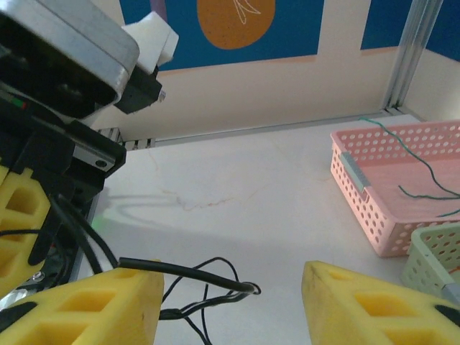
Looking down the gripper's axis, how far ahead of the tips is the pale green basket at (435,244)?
The pale green basket at (435,244) is 7.4 inches ahead.
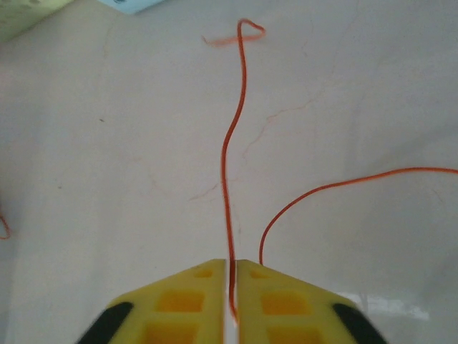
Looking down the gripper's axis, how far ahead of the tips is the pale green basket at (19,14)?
The pale green basket at (19,14) is 9.0 inches ahead.
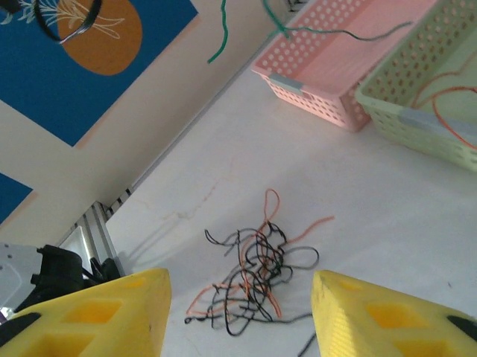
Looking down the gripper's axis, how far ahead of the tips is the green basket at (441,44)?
The green basket at (441,44) is 13.4 inches ahead.
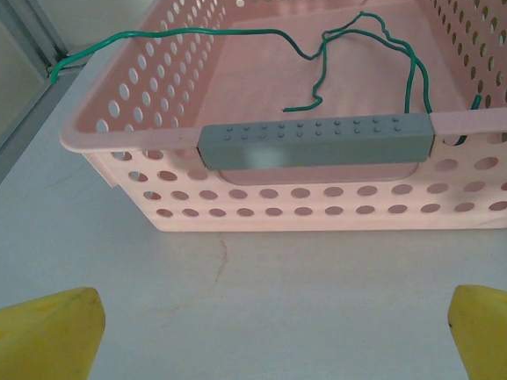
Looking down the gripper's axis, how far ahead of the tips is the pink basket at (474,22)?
The pink basket at (474,22) is 7.2 inches ahead.
